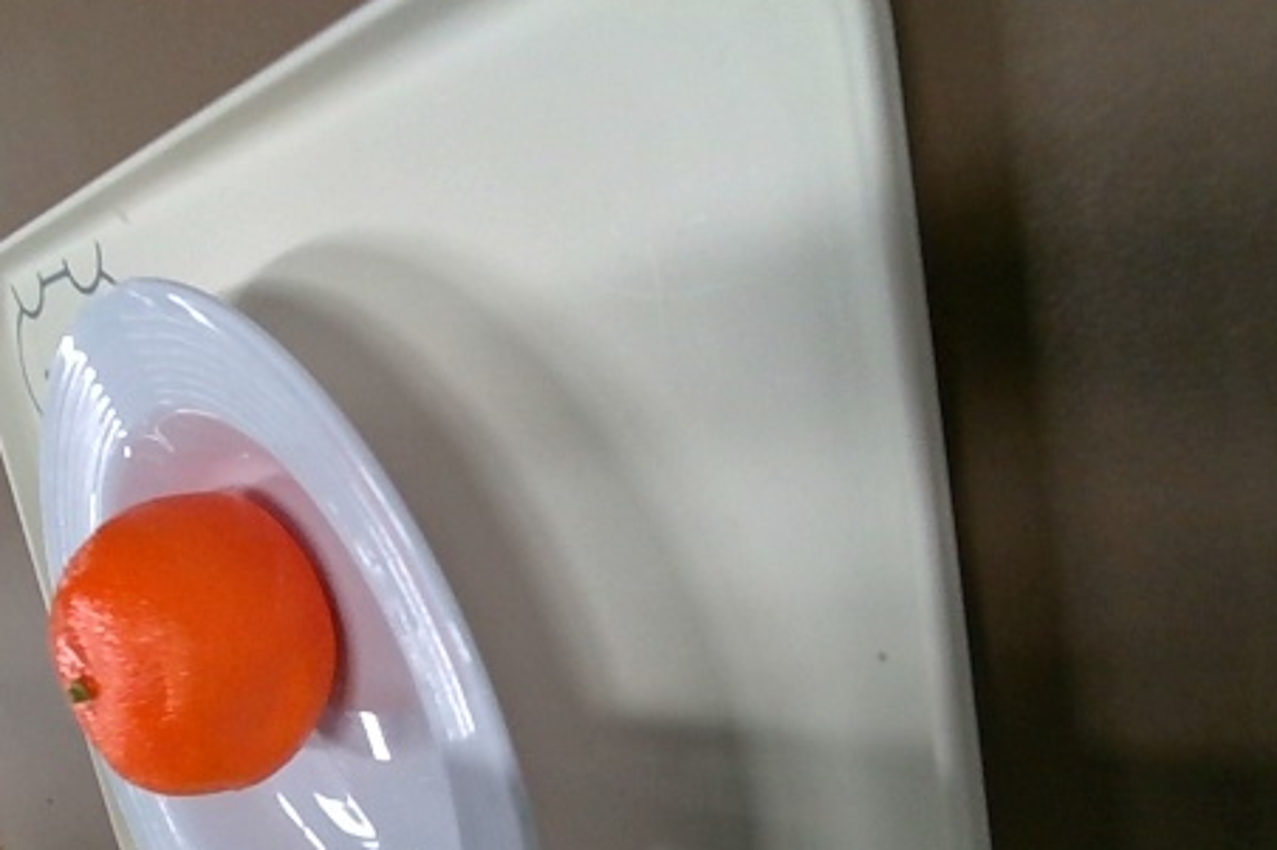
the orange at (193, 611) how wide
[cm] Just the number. 6.4
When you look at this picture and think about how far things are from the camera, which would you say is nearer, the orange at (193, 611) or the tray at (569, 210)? tray
